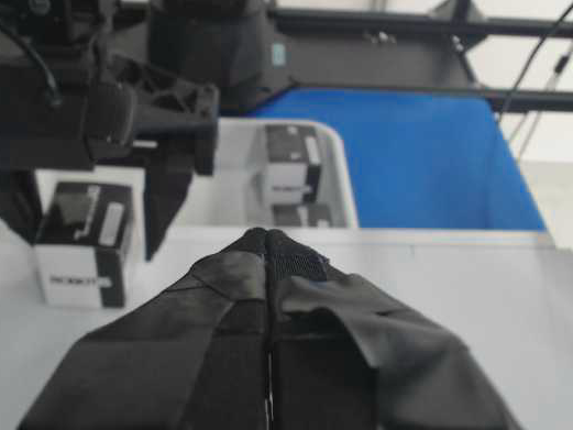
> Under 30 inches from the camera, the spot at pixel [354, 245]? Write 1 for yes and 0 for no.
1
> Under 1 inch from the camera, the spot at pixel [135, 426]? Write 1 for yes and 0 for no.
0
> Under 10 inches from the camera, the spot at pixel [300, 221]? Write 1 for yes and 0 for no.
0
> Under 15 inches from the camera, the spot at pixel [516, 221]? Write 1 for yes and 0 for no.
0
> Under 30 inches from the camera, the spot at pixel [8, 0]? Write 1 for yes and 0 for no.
1
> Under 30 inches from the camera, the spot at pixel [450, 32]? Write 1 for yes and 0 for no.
0
